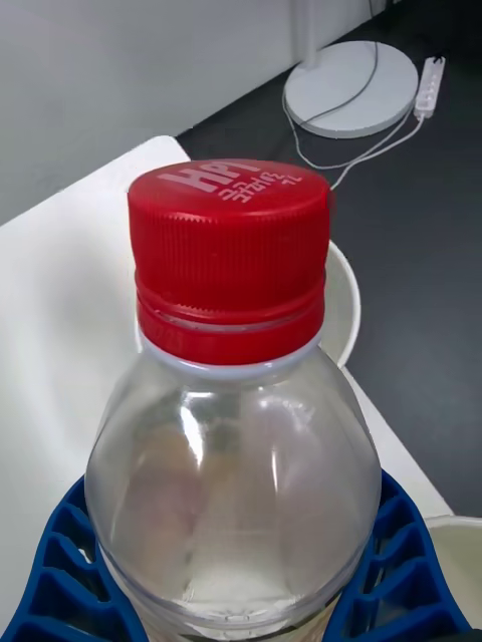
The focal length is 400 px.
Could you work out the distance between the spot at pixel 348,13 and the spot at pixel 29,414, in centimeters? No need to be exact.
214 cm
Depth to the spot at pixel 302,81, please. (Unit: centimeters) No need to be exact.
177 cm
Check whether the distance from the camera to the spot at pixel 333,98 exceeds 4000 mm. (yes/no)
no
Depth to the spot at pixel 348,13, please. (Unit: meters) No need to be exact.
1.79 m
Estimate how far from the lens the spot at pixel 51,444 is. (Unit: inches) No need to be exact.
23 in
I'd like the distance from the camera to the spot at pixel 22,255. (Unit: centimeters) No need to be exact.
75 cm
